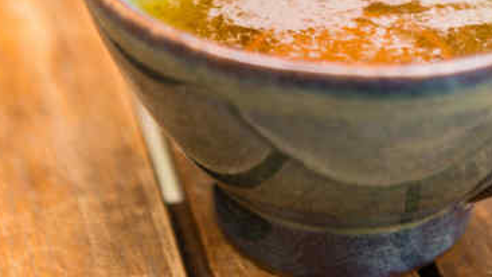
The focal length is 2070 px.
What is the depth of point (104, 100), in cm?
47.9
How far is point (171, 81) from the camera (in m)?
0.378
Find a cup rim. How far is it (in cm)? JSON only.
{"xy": [339, 69], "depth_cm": 36.3}
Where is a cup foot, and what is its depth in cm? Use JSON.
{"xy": [338, 245], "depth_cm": 40.8}
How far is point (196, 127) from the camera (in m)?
0.386
